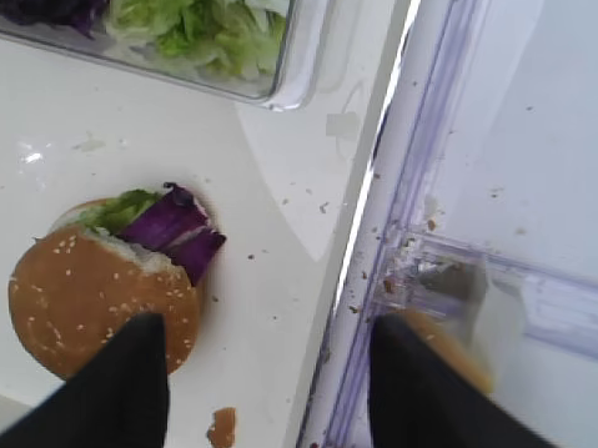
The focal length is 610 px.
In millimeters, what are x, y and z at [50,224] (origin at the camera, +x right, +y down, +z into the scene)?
(-135, 0, 327)

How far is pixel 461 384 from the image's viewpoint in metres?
0.09

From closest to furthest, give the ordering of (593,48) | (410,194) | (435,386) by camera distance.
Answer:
1. (435,386)
2. (593,48)
3. (410,194)

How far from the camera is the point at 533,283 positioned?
0.28 meters

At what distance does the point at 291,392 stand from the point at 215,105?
0.15 m

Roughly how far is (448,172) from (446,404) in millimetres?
201

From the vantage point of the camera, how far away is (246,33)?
0.833 ft

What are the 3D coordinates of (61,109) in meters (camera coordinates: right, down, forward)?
(-0.122, -0.059, 0.307)

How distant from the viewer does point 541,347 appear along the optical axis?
0.29 meters

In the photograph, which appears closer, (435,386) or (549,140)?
(435,386)

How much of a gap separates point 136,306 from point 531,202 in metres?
0.18

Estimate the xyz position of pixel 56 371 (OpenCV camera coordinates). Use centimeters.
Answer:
(-10.9, 6.6, 27.5)

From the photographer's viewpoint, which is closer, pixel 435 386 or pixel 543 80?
pixel 435 386

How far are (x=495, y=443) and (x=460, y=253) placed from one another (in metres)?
0.21

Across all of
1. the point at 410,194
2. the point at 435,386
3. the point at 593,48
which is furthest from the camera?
the point at 410,194

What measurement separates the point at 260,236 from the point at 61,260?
0.09 meters

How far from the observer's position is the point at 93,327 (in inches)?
10.40

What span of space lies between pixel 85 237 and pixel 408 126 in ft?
0.49

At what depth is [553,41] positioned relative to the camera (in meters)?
0.25

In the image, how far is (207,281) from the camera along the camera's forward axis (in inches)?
12.43

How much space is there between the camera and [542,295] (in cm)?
28.3

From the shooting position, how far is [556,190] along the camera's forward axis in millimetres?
269
